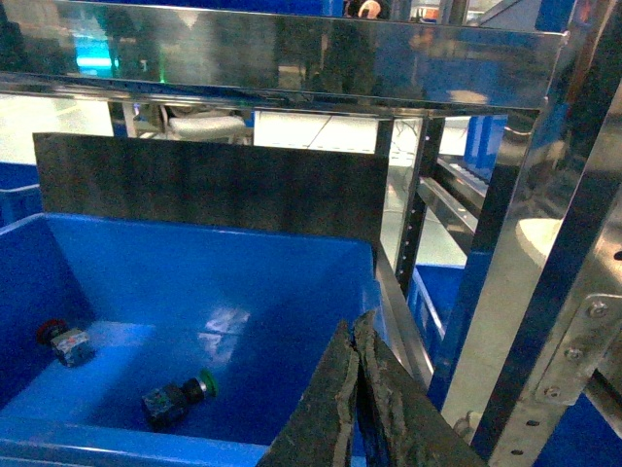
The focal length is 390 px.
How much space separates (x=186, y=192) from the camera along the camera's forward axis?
21.07 inches

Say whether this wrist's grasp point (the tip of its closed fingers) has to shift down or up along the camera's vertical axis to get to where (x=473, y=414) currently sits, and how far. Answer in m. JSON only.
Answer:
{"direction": "down", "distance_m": 0.132}

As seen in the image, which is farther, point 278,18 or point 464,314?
point 464,314

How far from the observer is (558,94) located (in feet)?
0.681

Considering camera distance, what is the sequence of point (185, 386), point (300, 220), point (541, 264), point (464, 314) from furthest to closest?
point (300, 220), point (185, 386), point (464, 314), point (541, 264)

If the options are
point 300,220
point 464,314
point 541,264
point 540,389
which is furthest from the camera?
point 300,220

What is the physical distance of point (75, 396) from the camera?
46.4 centimetres

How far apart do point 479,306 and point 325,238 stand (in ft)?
0.894

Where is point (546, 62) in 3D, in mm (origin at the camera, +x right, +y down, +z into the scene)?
(119, -91, 200)

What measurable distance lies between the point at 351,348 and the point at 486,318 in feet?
0.772

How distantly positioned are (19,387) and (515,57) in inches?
23.61

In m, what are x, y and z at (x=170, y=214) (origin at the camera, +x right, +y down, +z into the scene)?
(-0.204, -0.034, 0.547)

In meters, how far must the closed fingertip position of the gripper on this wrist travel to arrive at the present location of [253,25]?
0.169

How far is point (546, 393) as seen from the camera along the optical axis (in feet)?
1.174

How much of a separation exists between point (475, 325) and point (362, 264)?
213 mm

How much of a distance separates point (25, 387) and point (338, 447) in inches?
22.15

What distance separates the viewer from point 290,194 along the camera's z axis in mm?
524

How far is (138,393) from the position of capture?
474mm

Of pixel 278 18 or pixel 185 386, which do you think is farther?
pixel 185 386

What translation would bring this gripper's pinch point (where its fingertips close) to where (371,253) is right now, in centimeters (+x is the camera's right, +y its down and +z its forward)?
(6.8, -0.3, 44.4)

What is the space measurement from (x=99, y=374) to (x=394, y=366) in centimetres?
53.2

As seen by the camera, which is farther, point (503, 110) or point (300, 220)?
point (300, 220)

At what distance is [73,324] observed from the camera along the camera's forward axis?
1.913ft

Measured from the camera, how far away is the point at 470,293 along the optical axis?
288mm

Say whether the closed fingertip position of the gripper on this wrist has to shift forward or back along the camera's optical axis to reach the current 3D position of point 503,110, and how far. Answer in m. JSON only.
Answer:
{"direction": "forward", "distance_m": 0.124}

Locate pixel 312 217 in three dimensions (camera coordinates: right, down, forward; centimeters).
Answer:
(-0.6, -2.9, 53.2)

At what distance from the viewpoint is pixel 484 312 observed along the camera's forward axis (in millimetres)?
282
